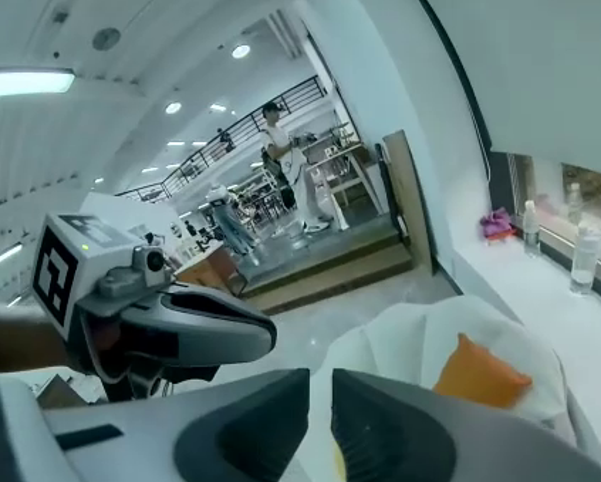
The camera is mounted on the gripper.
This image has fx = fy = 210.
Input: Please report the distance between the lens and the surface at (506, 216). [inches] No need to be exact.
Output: 30
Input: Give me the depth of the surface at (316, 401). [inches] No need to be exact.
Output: 28
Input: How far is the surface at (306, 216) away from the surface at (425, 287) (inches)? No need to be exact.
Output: 74
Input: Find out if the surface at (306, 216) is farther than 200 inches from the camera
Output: no
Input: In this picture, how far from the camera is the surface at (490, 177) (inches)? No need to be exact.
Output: 31
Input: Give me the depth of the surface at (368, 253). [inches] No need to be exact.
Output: 79
